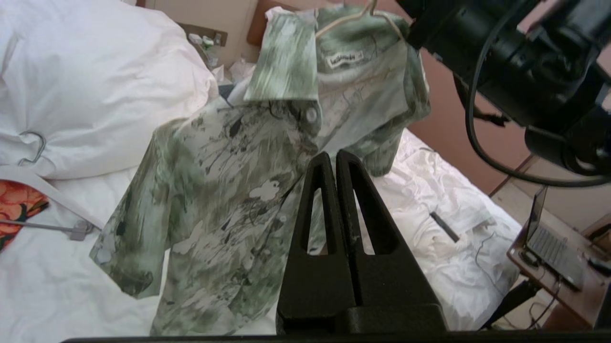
Check which of point (121, 125) and point (414, 242) is farther from the camera.
Point (414, 242)
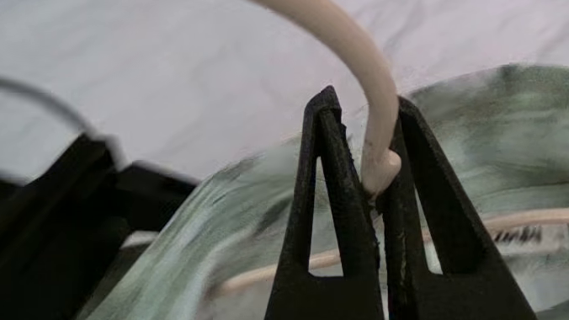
Check which of point (96, 120) and point (61, 238) is farther from the camera.
Point (96, 120)
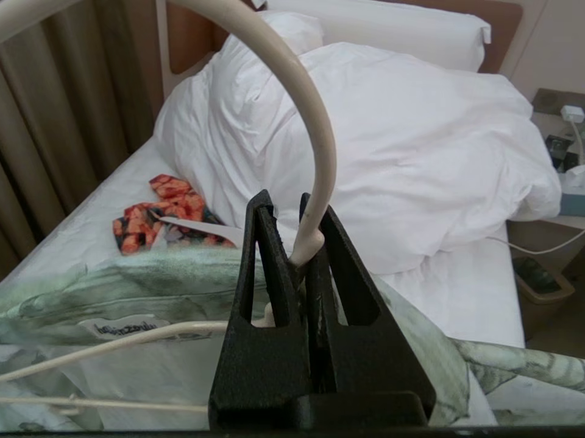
Check which of point (537, 89) and point (202, 143) is farther from the camera.
Point (537, 89)
